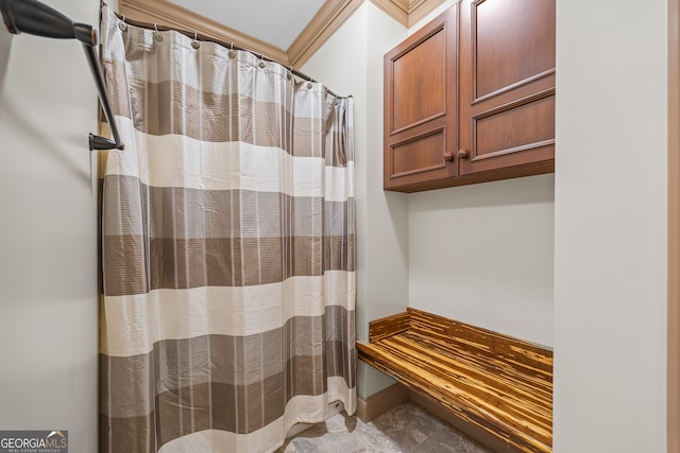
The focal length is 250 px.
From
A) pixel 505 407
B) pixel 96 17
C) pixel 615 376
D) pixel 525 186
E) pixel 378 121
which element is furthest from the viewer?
pixel 378 121

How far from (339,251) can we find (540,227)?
0.92m

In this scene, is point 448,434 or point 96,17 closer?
point 96,17

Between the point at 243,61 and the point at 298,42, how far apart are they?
3.38 feet

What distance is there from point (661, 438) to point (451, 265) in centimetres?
93

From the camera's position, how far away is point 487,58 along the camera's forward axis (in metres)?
1.02

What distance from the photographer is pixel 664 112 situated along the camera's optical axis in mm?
480

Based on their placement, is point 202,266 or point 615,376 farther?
point 202,266

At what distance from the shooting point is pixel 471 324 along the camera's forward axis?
1315 mm

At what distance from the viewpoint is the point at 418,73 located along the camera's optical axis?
1264 millimetres

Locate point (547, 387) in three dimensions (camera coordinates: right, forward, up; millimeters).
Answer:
(811, 991, -630)

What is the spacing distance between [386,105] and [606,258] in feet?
3.93

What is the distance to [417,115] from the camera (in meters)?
1.27

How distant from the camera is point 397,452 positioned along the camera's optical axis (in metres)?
1.19

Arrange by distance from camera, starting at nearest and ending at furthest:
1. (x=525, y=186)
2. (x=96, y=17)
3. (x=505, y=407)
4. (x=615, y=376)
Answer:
(x=615, y=376)
(x=96, y=17)
(x=505, y=407)
(x=525, y=186)

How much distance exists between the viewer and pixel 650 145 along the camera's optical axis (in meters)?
0.50

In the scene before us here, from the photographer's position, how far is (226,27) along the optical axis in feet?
5.64

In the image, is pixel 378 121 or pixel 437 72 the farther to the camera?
pixel 378 121

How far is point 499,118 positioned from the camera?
985 mm

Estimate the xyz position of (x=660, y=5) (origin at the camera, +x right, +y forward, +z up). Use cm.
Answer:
(60, 48, 42)

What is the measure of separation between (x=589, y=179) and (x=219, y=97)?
1224 millimetres

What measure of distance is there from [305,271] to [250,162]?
566mm

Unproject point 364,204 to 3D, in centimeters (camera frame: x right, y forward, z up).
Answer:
(14, 139, 12)
